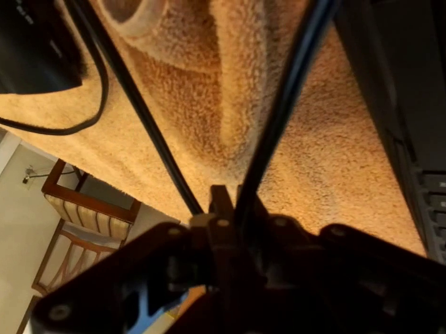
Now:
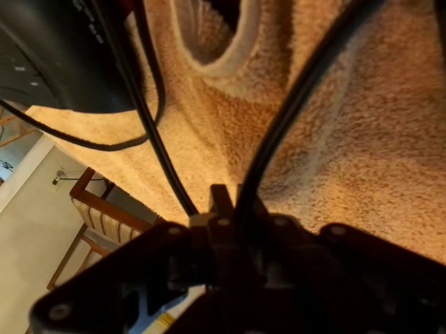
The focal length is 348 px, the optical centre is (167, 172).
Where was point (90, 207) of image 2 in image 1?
[64, 201]
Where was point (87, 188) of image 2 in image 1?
[59, 183]
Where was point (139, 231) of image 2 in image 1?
[117, 218]
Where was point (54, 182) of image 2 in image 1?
[24, 181]
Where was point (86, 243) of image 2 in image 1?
[66, 238]
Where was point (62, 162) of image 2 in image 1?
[29, 159]
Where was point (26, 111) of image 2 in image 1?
out of view
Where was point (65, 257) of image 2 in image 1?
[46, 255]
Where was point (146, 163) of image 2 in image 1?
[101, 141]
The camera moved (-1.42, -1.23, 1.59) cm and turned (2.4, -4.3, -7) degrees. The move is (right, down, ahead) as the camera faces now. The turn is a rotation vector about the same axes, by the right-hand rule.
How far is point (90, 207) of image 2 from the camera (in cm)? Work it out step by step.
Match in image 1: (64, 201)
Lens distortion: small
Corrected for the turn = (64, 201) rotated by (-2.4, 4.3, 7) degrees = (88, 204)
Disparity in y = 204 − 207 = -3 px, too small to triangulate
Depth by eye ≈ 181.7 cm
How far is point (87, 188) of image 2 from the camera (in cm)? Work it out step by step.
Match in image 1: (59, 183)
Lens distortion: small
Corrected for the turn = (59, 183) rotated by (-2.4, 4.3, 7) degrees = (85, 186)
Disparity in x = 85 − 87 = -2 px, too small to triangulate
Depth by eye ≈ 200.4 cm
